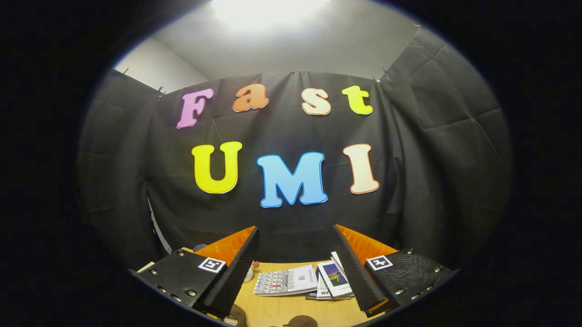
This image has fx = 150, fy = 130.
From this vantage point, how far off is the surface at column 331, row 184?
72.2 centimeters
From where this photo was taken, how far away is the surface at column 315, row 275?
39.5 centimeters
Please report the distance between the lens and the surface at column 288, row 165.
75.0 centimeters
